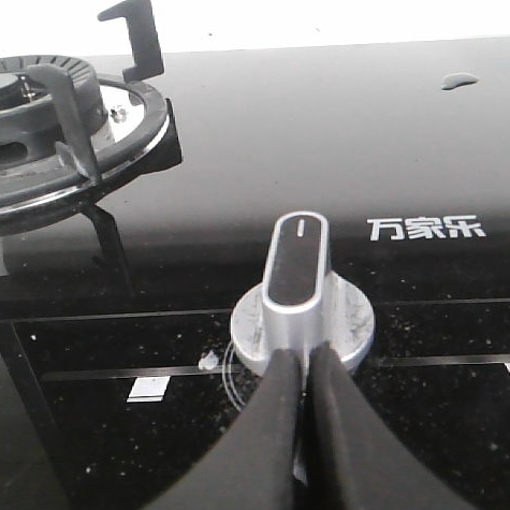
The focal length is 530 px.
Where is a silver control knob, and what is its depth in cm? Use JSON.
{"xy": [302, 306], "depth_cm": 12.7}
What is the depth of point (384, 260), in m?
0.22
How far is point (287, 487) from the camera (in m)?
0.06
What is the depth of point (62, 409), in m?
0.17
